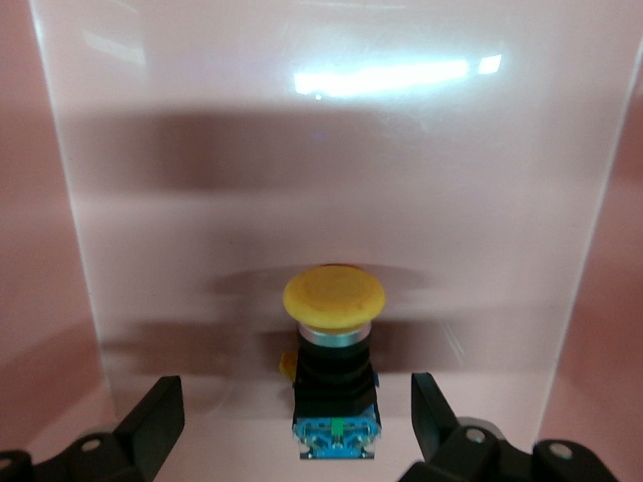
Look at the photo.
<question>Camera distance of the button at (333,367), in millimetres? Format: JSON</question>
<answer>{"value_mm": 157}</answer>
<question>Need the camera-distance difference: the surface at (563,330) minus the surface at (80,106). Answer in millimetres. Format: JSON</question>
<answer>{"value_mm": 27}</answer>
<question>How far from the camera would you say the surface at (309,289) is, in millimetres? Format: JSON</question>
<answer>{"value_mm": 156}</answer>
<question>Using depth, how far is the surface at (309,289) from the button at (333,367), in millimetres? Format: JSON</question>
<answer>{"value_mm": 33}</answer>
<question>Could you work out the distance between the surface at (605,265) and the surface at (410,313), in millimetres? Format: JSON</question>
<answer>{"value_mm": 79}</answer>
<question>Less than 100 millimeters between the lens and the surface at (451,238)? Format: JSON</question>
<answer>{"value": false}</answer>
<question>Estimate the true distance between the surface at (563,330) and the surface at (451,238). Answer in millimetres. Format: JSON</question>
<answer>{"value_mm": 69}</answer>
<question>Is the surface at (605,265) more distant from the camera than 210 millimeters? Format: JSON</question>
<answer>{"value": false}</answer>
